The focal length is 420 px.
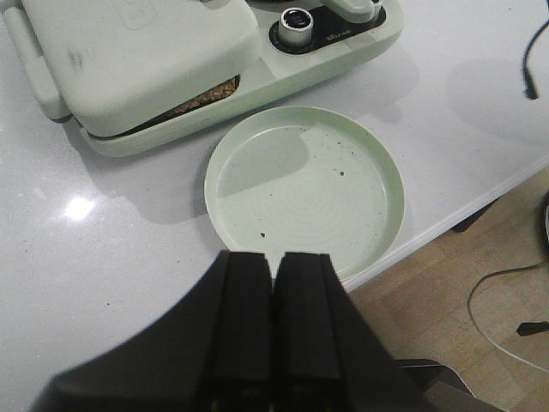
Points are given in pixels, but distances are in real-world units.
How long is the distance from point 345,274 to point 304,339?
0.295 metres

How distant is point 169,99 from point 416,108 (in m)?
0.275

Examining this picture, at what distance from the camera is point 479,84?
49.3 cm

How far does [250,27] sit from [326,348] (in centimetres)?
30.4

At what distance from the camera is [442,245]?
1.187m

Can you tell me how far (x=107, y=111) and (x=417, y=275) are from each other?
1.009 m

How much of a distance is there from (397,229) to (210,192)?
0.170m

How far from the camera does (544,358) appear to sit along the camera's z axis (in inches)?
42.64

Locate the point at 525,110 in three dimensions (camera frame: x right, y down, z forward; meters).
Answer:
(0.282, -0.088, 0.481)

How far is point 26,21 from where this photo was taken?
374 millimetres

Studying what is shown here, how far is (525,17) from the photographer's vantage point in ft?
1.798

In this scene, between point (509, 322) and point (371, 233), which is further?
point (509, 322)

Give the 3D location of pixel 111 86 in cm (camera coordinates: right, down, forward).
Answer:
(-12.3, -7.7, 32.0)

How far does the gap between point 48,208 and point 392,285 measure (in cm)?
93.5

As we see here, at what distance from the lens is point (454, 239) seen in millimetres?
1198

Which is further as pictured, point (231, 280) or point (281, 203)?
point (281, 203)

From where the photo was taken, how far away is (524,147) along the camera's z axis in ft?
1.501

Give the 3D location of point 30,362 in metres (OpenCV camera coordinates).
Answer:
(-0.184, 0.131, 0.321)

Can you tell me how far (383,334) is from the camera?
3.497 feet

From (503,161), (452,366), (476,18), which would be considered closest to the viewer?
(503,161)

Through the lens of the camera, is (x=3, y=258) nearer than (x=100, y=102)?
No

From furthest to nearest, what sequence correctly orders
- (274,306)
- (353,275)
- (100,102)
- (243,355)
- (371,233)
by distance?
(371,233) > (353,275) > (100,102) > (274,306) > (243,355)

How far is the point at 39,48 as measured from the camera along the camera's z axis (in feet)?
1.177
